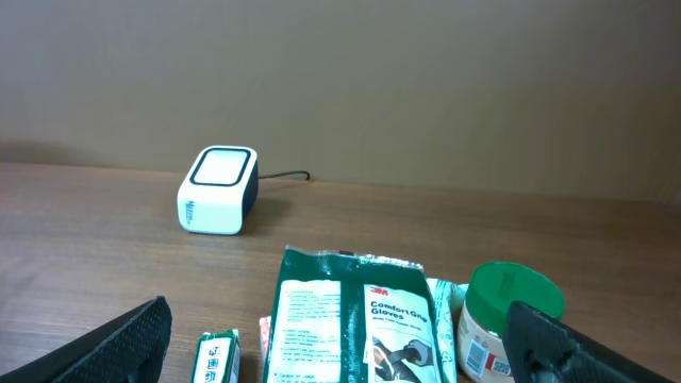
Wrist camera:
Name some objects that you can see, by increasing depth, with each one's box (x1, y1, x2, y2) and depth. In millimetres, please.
white jar with green lid: [456, 262, 565, 383]; 262 mm
small green white box: [192, 330, 240, 383]; 265 mm
green glove package: [264, 248, 455, 383]; 270 mm
white cube device: [177, 146, 259, 235]; 455 mm

